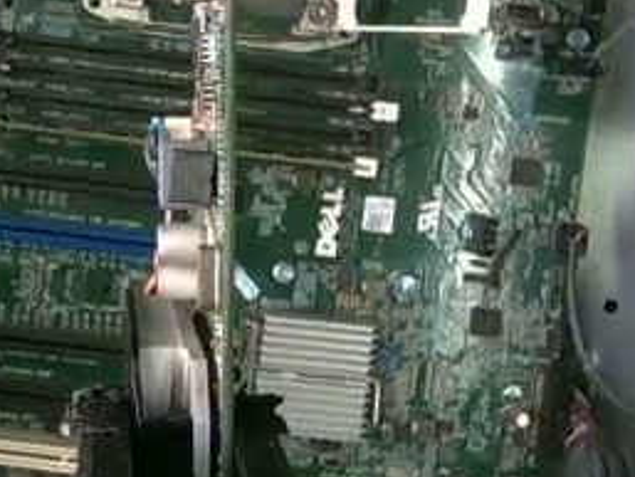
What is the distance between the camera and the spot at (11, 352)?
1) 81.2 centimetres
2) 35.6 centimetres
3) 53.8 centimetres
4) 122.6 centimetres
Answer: 2) 35.6 centimetres
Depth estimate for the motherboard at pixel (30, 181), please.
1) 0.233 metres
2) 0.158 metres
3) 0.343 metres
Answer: 3) 0.343 metres
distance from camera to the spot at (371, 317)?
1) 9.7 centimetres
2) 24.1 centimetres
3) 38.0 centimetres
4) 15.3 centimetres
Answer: 3) 38.0 centimetres
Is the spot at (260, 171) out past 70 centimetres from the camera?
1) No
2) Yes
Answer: 1) No
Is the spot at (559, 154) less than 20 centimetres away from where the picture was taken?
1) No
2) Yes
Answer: 1) No
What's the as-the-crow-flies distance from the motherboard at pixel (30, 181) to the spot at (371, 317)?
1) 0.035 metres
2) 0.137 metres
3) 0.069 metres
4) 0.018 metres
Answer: 2) 0.137 metres
